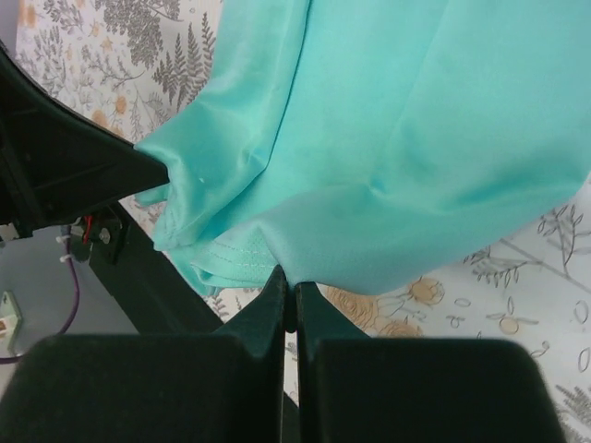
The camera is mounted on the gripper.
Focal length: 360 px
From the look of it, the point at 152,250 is 15 inches from the camera.
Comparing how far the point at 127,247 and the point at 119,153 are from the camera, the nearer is the point at 119,153.
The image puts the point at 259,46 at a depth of 10 inches.
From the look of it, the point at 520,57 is 7 inches from the camera.
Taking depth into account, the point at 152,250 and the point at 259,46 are 10 inches apart.
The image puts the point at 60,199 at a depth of 8 inches.
